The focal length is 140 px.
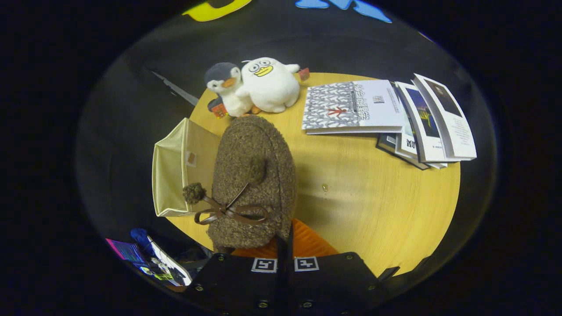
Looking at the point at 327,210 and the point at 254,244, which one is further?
the point at 327,210

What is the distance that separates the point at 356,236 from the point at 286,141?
0.34 meters

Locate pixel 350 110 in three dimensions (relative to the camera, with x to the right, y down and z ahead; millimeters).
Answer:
(148, -138, 283)

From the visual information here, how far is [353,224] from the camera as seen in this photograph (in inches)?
11.32

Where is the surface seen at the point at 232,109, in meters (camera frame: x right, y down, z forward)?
(-0.155, -0.183, 0.376)

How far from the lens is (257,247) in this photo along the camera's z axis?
8.9 centimetres

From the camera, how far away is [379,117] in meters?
0.24

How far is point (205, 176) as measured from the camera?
313 mm

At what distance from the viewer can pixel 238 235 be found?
9.4 cm

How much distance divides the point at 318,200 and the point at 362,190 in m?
0.11

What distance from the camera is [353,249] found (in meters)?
0.27

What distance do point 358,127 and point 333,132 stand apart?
7.0 centimetres

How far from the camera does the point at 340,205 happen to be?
0.31 meters

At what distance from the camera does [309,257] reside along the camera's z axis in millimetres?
67

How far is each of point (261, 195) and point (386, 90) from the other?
381 mm

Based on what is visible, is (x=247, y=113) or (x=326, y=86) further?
(x=247, y=113)
